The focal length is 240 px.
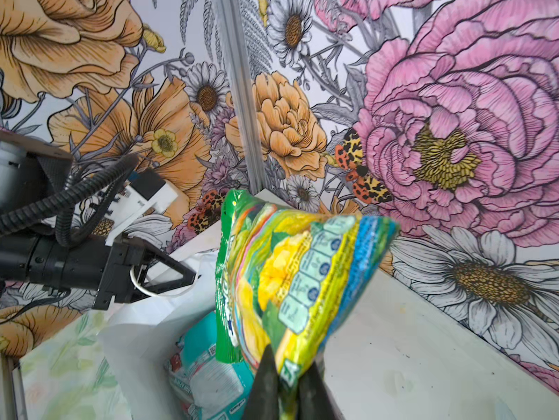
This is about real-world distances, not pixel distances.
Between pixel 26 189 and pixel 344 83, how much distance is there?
43.9 centimetres

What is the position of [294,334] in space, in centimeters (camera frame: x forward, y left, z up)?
(7.1, -0.5, -3.6)

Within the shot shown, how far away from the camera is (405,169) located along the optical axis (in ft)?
1.35

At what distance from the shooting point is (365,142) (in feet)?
1.47

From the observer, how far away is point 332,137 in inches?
19.83

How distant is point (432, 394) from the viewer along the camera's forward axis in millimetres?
393

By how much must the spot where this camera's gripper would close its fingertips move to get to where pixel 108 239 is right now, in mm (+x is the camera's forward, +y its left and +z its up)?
(166, 185, 25)

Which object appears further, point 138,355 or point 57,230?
point 138,355

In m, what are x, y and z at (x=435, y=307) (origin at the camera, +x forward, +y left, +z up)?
(0.497, -0.346, -0.202)

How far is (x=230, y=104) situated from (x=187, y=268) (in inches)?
18.28

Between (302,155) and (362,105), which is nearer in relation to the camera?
(362,105)

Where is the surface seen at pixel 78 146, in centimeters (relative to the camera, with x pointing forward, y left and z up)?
(46.1, 37.7, 11.1)

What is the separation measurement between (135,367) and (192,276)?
0.12 m

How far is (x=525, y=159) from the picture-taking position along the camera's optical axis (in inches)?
11.23

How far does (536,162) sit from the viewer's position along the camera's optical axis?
0.28 meters

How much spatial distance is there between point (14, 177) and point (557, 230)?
1.928 ft

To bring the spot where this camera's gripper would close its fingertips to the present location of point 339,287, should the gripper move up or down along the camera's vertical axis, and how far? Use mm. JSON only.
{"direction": "up", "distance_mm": 33}

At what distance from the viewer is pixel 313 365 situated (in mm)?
70

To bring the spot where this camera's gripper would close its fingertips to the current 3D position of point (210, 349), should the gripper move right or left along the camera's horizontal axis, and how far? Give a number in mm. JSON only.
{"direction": "left", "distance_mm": 96}

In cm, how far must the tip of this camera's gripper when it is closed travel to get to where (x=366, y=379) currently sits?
43.7

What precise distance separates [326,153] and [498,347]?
51.0 cm

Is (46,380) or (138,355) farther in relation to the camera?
(46,380)

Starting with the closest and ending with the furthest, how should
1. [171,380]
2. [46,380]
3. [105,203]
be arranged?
[105,203] < [171,380] < [46,380]

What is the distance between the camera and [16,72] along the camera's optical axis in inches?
14.83

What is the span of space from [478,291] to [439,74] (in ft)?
1.17

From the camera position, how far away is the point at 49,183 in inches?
8.83

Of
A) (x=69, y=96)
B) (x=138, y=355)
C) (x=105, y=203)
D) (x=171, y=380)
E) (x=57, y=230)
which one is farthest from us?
(x=69, y=96)
